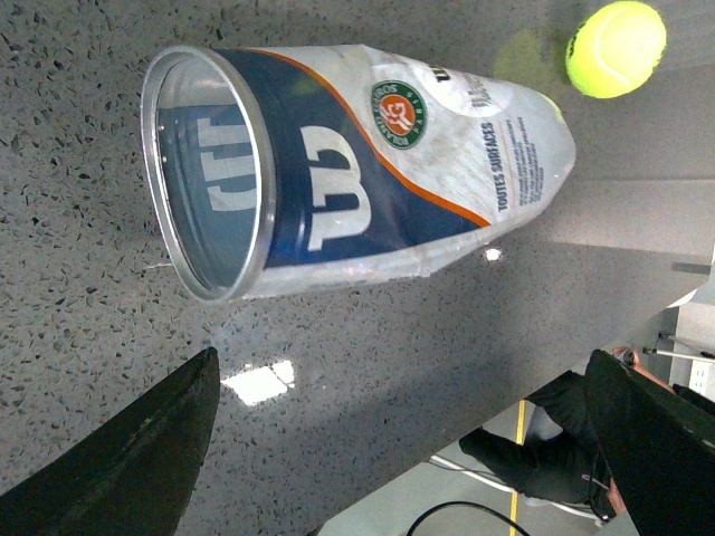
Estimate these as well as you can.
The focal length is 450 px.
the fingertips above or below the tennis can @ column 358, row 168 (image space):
below
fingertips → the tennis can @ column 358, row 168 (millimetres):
61
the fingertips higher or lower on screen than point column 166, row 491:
higher
